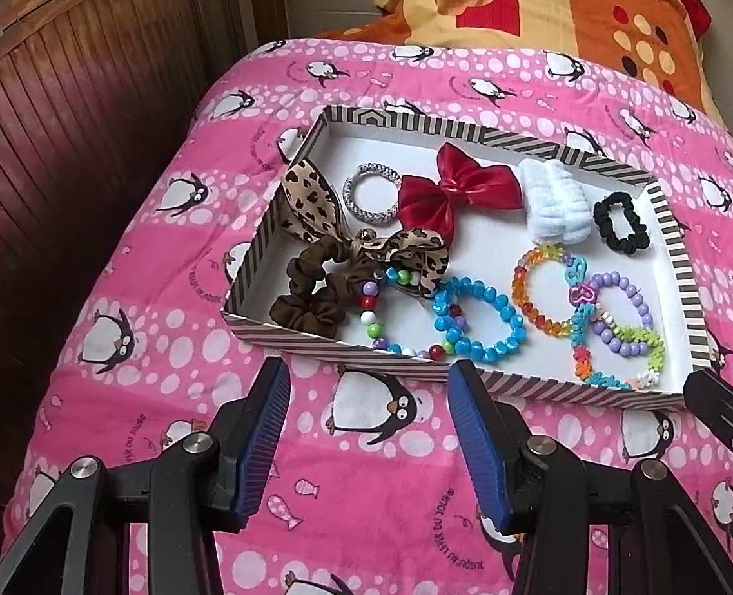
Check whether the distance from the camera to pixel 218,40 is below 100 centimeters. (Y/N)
Y
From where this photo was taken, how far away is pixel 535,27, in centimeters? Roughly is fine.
about 40 centimeters
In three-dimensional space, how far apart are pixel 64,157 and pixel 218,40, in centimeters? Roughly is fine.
about 37 centimeters
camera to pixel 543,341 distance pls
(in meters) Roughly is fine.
about 0.25 meters
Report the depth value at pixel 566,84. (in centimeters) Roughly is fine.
about 38 centimeters
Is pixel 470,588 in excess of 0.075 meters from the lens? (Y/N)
Y
